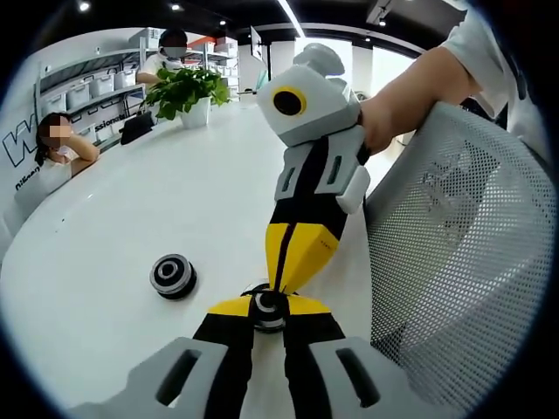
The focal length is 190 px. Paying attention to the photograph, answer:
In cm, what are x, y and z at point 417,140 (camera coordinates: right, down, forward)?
(18.1, -9.2, 17.2)

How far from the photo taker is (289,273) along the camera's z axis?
10.7 centimetres

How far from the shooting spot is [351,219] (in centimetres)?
21.9

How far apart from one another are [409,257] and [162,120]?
4.871 feet

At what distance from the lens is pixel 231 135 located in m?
0.51

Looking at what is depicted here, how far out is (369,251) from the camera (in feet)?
0.62

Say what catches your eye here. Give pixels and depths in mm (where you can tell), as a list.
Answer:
- wheel (268,307): 121 mm
- ring (259,291)

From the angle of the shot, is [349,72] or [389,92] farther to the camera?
[349,72]

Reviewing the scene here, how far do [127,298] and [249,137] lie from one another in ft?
1.56

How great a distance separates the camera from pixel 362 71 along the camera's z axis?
3.52 meters

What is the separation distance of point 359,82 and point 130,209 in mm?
5570

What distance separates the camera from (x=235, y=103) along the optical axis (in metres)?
1.41

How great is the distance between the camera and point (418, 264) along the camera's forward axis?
0.14m

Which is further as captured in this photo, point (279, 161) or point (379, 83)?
point (379, 83)

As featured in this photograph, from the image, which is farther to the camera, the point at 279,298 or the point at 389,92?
the point at 389,92

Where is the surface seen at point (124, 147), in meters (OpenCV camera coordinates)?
(-0.724, -0.312, 0.623)

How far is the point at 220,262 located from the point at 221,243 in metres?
0.03

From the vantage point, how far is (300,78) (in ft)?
0.35
